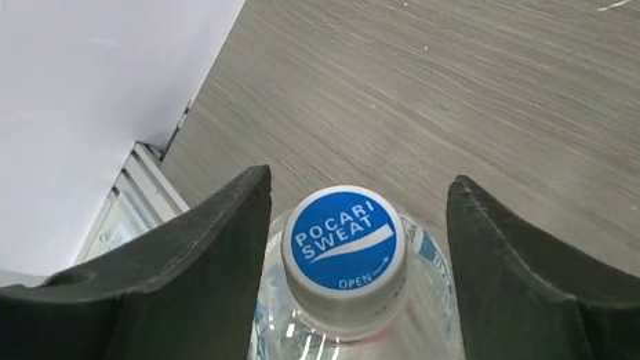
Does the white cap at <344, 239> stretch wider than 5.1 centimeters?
No
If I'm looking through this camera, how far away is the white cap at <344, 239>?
The white cap at <344, 239> sits 13.3 centimeters from the camera.
